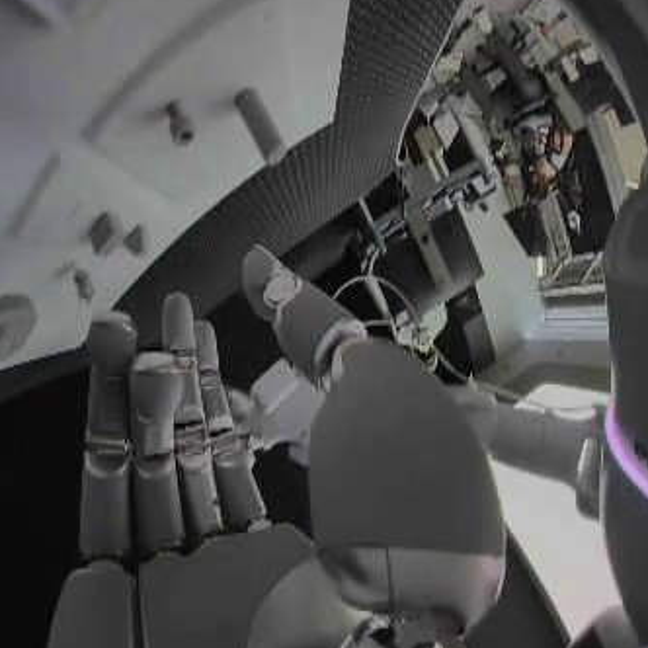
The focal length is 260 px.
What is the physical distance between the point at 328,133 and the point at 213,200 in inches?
5.68

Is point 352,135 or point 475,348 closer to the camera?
point 352,135

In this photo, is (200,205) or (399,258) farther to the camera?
(399,258)

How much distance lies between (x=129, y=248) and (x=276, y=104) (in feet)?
0.487

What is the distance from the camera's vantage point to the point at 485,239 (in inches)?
118.70

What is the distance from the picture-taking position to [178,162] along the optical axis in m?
0.161

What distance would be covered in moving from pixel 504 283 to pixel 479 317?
0.489 m

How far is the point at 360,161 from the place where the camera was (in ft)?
1.366

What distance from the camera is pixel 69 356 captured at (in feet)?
0.843

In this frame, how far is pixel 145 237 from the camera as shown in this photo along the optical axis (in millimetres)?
177

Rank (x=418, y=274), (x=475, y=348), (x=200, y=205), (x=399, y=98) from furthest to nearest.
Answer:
(x=475, y=348) > (x=418, y=274) > (x=399, y=98) > (x=200, y=205)

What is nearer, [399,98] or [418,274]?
[399,98]

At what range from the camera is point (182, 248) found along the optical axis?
0.954 feet

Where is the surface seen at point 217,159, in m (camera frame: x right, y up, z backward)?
(-0.082, 0.112, -0.192)

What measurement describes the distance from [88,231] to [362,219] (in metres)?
1.196

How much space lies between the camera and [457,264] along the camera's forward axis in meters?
1.229

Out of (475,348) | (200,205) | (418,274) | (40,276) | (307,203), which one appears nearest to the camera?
(40,276)

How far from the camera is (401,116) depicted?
34.4cm

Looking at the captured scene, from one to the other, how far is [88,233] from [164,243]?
0.359ft

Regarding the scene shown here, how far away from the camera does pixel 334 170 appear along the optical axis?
39.3cm

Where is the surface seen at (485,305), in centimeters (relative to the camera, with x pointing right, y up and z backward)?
(210.5, 25.1, -317.3)

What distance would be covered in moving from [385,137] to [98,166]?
0.392m

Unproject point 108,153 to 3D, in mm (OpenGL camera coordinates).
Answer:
(-115, 85, -107)
